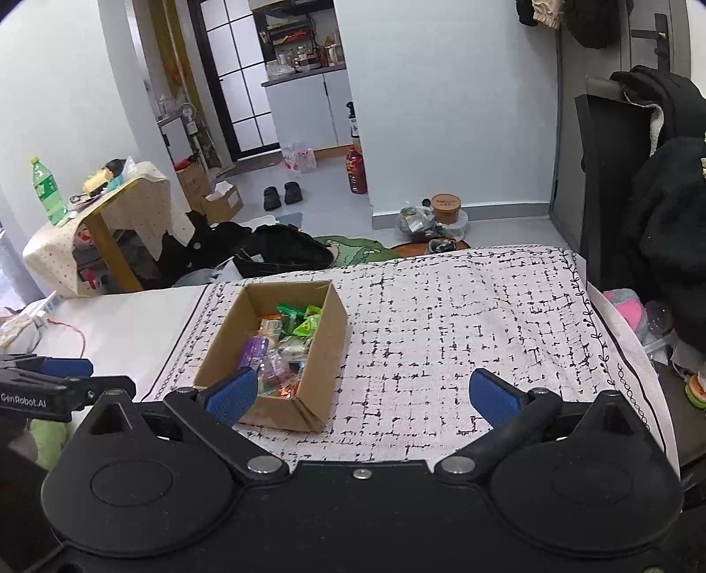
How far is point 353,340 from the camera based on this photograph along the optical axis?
0.504m

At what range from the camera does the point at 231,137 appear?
112.27 inches

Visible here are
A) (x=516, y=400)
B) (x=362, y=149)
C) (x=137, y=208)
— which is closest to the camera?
(x=516, y=400)

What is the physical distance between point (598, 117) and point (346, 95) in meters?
2.233

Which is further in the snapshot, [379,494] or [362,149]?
[362,149]

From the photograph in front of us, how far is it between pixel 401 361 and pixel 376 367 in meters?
0.037

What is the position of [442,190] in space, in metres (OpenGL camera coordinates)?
(0.376, 0.474, -1.476)

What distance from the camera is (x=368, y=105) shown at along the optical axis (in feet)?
4.094

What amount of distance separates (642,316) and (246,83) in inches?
129.16

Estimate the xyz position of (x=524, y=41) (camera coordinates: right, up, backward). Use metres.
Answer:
(0.666, 1.026, -0.937)

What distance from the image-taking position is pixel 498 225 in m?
1.474

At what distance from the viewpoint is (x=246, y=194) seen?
2278 mm

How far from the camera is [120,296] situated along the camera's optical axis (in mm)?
738

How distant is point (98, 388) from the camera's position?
5.95 inches

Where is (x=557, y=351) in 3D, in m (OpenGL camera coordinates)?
(0.275, -0.086, -0.400)

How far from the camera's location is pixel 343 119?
2.307 meters

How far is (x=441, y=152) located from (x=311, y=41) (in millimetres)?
1851

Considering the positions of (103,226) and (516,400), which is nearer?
(516,400)

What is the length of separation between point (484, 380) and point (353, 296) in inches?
18.53

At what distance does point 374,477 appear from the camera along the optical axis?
5.4 cm

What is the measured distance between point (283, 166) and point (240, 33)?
1.433 meters

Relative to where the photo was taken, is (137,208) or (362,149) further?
(362,149)

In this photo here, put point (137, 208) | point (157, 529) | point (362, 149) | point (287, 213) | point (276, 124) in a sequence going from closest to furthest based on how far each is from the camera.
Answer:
1. point (157, 529)
2. point (137, 208)
3. point (362, 149)
4. point (287, 213)
5. point (276, 124)
